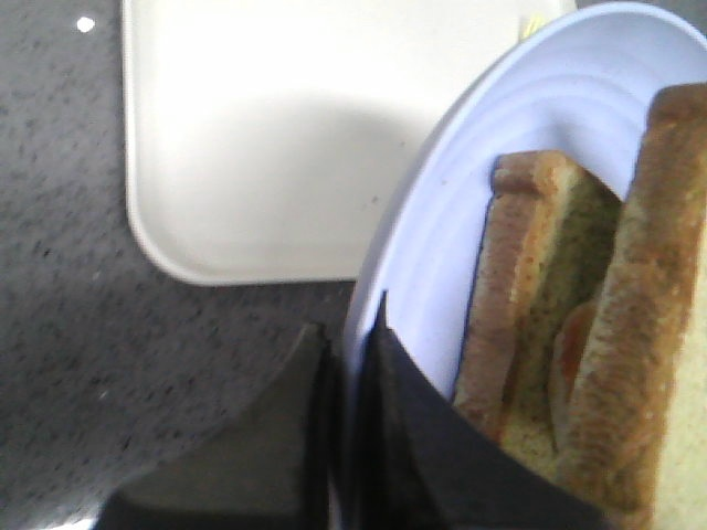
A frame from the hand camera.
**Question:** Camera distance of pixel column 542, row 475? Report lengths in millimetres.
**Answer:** 157

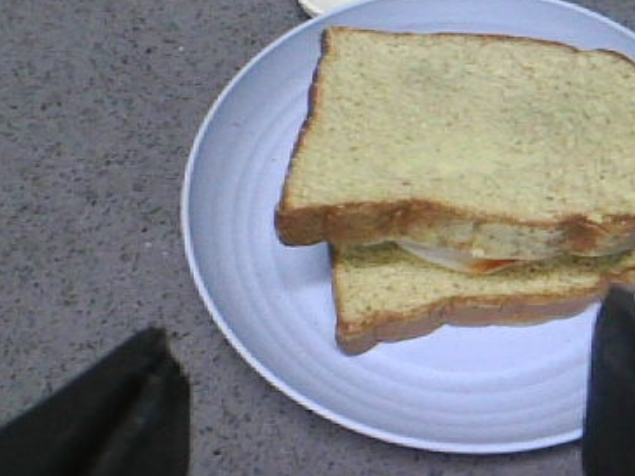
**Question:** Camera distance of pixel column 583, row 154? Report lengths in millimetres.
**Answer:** 302

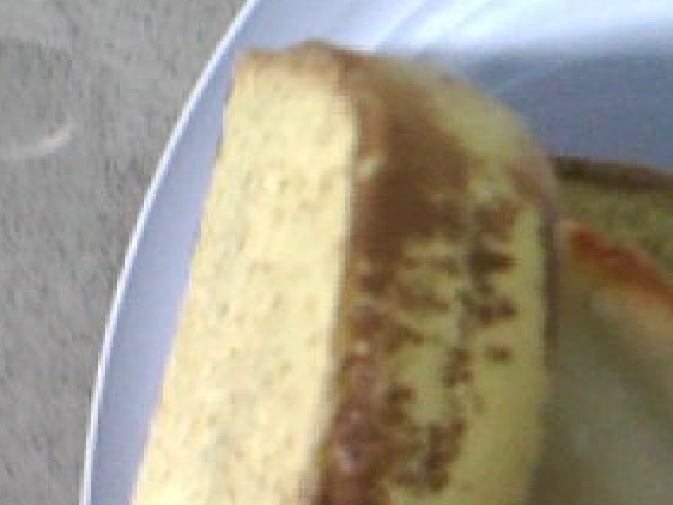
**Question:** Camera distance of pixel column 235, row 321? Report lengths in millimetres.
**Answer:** 137

